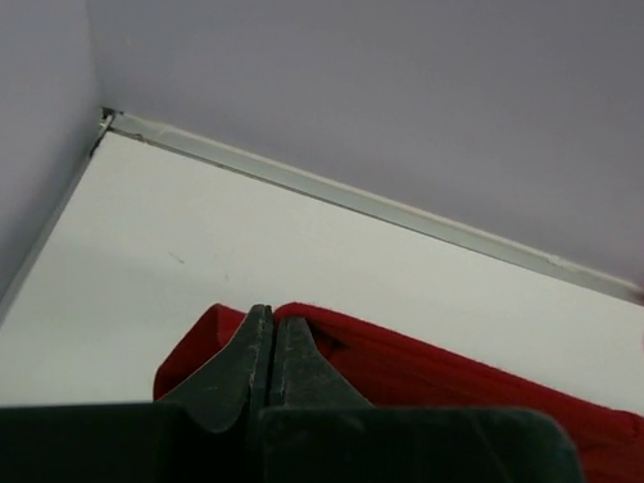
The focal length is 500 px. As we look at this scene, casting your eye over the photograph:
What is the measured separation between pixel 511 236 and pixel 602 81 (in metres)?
0.247

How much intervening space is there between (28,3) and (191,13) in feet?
0.464

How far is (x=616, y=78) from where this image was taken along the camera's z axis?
1.499 ft

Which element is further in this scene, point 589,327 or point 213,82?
point 589,327

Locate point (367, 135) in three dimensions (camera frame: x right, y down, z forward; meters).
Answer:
(0.050, -0.118, 0.567)

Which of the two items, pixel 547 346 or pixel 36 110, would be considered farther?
pixel 547 346

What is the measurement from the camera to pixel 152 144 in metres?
0.598

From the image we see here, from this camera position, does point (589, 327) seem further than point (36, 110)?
Yes

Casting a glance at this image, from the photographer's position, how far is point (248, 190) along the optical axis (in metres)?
0.591

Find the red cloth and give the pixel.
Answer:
(462, 391)

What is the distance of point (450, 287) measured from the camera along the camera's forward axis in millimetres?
602

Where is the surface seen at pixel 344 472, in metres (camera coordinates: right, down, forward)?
(0.001, 0.015, 0.031)

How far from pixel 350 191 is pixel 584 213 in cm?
27.8

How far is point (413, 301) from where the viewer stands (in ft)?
1.894

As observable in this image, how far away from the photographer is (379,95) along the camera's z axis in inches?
20.51

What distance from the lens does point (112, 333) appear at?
0.461m

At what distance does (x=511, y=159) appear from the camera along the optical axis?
55.8cm

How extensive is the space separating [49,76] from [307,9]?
0.810 ft
